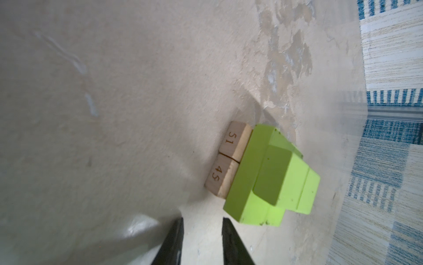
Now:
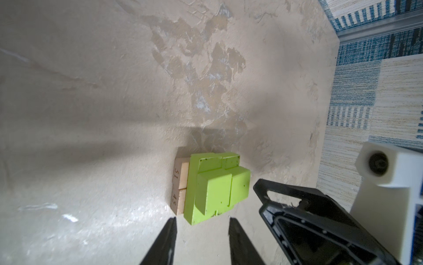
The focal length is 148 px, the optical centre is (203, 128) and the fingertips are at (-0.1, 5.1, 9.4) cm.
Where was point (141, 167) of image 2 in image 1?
[198, 103]
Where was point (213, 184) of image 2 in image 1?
[294, 166]
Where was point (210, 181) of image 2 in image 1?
[294, 157]
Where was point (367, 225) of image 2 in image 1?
out of view
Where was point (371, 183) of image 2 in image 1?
out of view
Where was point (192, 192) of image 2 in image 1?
[249, 170]
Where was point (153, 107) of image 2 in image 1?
[235, 42]
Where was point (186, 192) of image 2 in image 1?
[237, 168]
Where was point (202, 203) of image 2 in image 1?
[272, 187]
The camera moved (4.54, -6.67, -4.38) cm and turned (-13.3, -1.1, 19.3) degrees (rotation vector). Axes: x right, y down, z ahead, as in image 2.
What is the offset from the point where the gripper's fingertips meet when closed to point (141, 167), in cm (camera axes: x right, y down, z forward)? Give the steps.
Same point in image 1: (198, 103)
Lens distortion: small
Without the rotation = (198, 103) rotated by (13.3, 1.1, -19.3) degrees = (186, 69)
Parallax in y = 69 − 167 = -98 px
Pixels from centre = 69 − 128 = -59 px
Depth = (focal length × move down − pixels from centre × move ahead) / parallax = (148 × (-6.67) − (-59) × (-4.38)) / (-98) = (-987.16 − 258.42) / (-98) = -1245.58 / (-98) = 12.7 cm
Right of the camera = (x − centre x) × depth / focal length = (141 − 203) × 12.7 / 148 = -5.3 cm
Down from the camera = (y − centre y) × depth / focal length = (167 − 128) × 12.7 / 148 = 3.3 cm
From the fingertips = (right, down, depth) − fingertips = (-5.3, 3.3, 12.7) − (-0.1, 5.1, 9.4) = (-5.2, -1.8, 3.3) cm
Between the fingers? no
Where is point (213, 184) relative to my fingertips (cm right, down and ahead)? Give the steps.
Same point in image 1: (294, 166)
Lens distortion: small
Without the rotation = (294, 166) rotated by (13.3, 1.1, -19.3) degrees = (299, 99)
Parallax in x = 299 − 213 = 86 px
Pixels from centre = 299 − 203 = 96 px
Depth = (focal length × move right − pixels from centre × move ahead) / parallax = (148 × 4.54 − 96 × (-4.38)) / 86 = (671.92 − (-420.48)) / 86 = 1092.4 / 86 = 12.7 cm
Right of the camera ≈ 0.9 cm
Down from the camera ≈ 4.5 cm
From the fingertips = (right, down, depth) − fingertips = (0.9, 4.5, 12.7) − (-0.1, 5.1, 9.4) = (1.0, -0.6, 3.3) cm
Between the fingers? no
